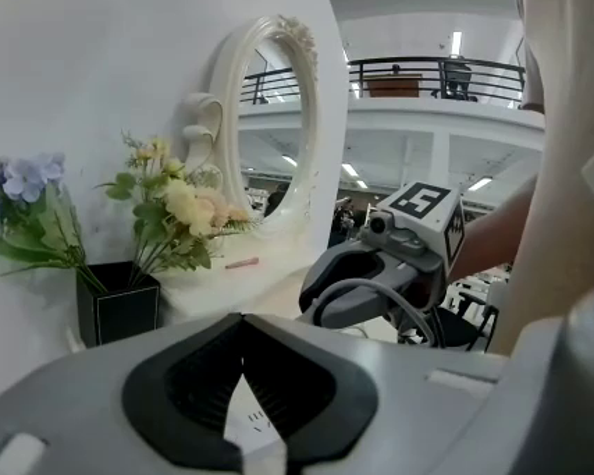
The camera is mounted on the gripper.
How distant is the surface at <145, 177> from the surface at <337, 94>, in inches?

It comes to 56.0 in.

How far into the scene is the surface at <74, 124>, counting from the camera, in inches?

It's 6.6 in away.

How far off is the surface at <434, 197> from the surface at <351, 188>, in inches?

Best guess: 238.5 in.

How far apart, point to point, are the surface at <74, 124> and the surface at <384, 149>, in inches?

approx 214.6 in

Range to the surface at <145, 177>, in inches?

Estimated at 9.1 in.

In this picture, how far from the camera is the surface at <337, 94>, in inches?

Maybe 48.8 in.

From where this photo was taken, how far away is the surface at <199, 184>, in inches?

It's about 14.0 in away.

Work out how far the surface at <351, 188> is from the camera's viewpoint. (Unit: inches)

235.4 in.

